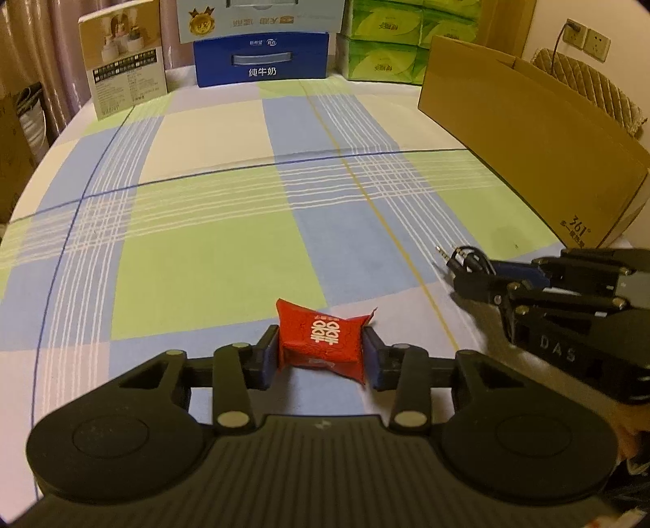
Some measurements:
Query: Give an estimate of the distance between the spot at (x=365, y=408) and the spot at (x=107, y=278). (Unit: centimetres) Just the number.
Result: 20.4
Query: I need the actual distance from the spot at (x=102, y=75) to the spot at (x=315, y=109), not the on-screen one. (Unit: centimetres) Just the number.
Result: 35.1
Query: Depth reading at the spot at (x=298, y=435)? (Unit: centimetres) Just the number.
Result: 5.6
Query: how far away is the spot at (x=241, y=62) from the camera in this shot
(Unit: centimetres) Just the number.
Result: 41.7
Query: The spot at (x=489, y=102) is how far from the spot at (x=241, y=62)? (Unit: centimetres) Just the number.
Result: 38.7
